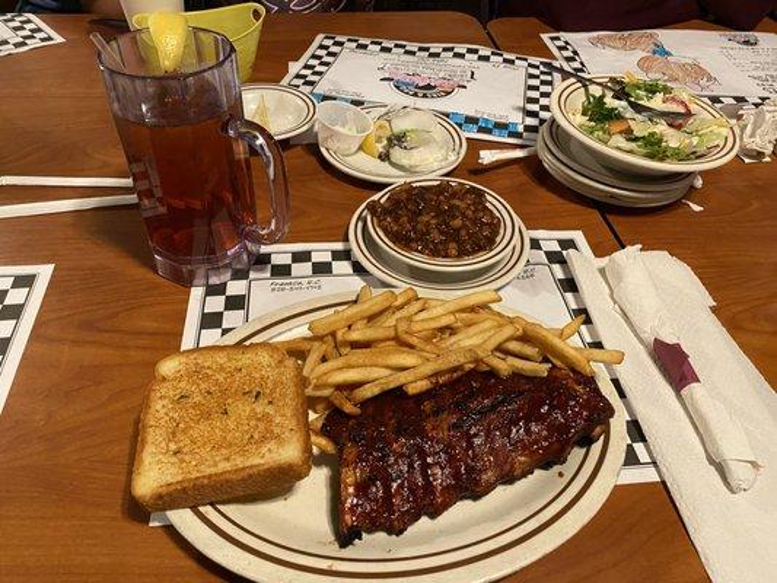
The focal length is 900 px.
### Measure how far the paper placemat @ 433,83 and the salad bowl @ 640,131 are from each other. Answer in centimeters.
25.2 centimeters

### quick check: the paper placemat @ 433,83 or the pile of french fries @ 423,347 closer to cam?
the pile of french fries

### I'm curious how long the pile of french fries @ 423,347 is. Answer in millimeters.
217 millimeters

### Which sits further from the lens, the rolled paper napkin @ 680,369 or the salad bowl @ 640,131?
the salad bowl

